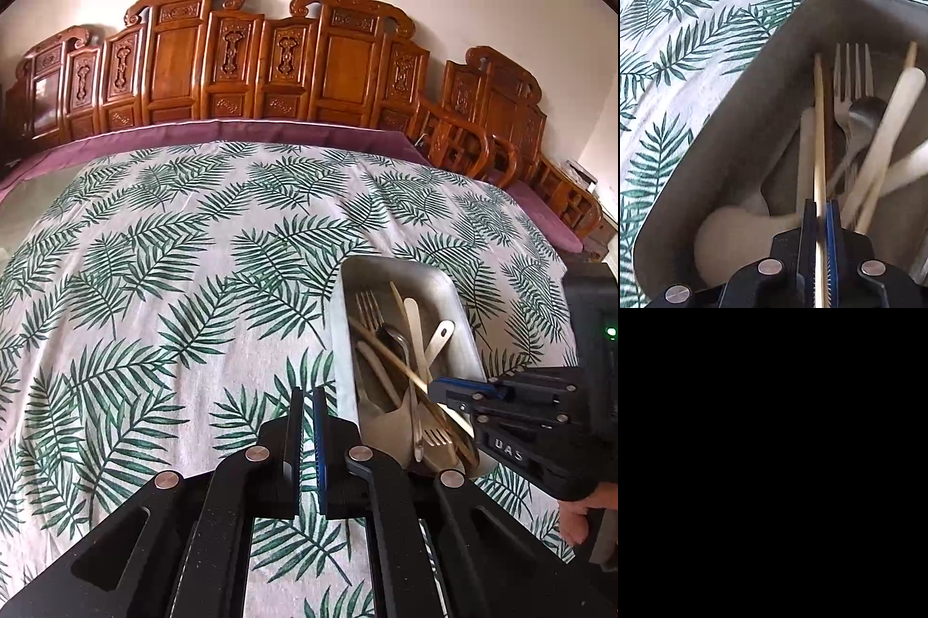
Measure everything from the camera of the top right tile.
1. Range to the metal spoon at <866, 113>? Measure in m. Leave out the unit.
0.172
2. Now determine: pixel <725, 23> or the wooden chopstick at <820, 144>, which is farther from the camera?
pixel <725, 23>
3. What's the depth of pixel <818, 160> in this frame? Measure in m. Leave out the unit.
0.151
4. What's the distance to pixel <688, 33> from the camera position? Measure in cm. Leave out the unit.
26.9
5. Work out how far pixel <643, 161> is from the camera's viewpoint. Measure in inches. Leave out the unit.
8.8
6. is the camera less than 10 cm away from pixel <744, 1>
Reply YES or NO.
NO
